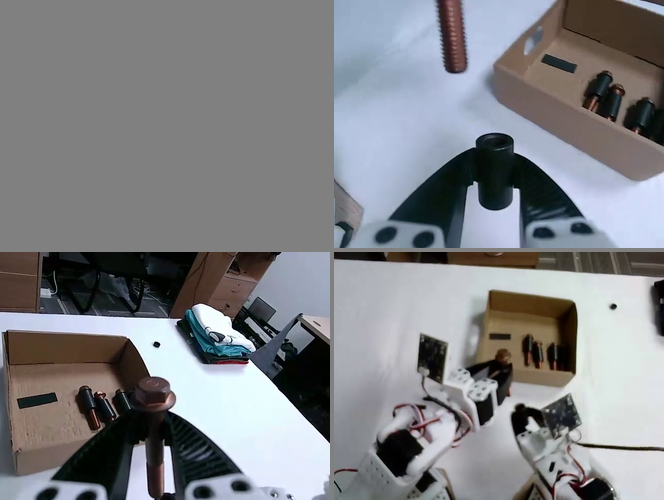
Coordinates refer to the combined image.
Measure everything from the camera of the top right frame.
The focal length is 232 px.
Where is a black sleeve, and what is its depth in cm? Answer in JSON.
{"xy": [494, 181], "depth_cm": 12.8}
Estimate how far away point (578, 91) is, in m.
0.305
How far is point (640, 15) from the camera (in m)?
0.289
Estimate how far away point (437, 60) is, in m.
0.342
